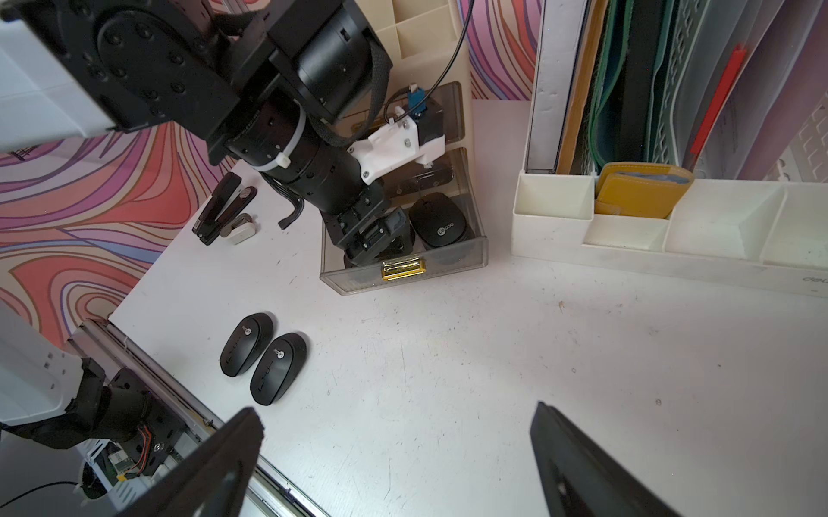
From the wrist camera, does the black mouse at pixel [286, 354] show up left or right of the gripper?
Left.

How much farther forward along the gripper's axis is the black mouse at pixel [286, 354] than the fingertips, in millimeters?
255 mm.

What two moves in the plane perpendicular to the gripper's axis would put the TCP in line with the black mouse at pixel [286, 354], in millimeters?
Left: 168 mm, down: 217 mm.

